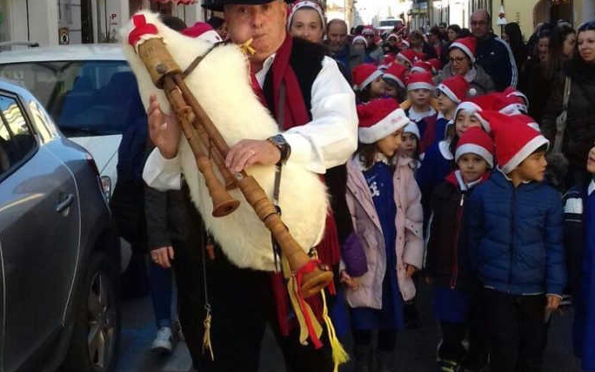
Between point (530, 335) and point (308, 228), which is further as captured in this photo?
point (530, 335)

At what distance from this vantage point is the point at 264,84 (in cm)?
324

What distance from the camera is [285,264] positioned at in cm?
286

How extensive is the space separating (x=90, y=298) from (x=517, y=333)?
2146 mm

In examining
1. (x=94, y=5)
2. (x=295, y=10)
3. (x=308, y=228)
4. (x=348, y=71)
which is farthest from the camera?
(x=94, y=5)

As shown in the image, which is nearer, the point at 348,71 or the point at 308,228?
the point at 308,228

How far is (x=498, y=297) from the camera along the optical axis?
4.84 metres

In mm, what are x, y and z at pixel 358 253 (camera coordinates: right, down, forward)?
(232, 253, 3723)

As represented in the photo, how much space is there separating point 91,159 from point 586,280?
8.76ft

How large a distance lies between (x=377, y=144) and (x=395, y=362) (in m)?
1.39

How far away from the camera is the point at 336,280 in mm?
3421

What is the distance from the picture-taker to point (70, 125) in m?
7.48

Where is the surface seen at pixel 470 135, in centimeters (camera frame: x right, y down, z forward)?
(97, -28, 555)

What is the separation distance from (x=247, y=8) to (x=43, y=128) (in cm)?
221

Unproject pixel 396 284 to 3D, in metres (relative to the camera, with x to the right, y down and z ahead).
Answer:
(0.52, 0.51, 5.14)

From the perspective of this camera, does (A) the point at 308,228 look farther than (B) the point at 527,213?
No

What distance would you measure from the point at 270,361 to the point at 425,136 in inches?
101

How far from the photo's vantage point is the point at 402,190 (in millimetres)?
5297

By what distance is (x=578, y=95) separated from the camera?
725 centimetres

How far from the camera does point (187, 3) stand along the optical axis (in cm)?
2182

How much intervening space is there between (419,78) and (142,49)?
5311mm

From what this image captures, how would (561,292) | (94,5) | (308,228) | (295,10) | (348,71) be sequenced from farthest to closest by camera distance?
(94,5) → (295,10) → (561,292) → (348,71) → (308,228)

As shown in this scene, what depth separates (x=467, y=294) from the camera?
5.24m
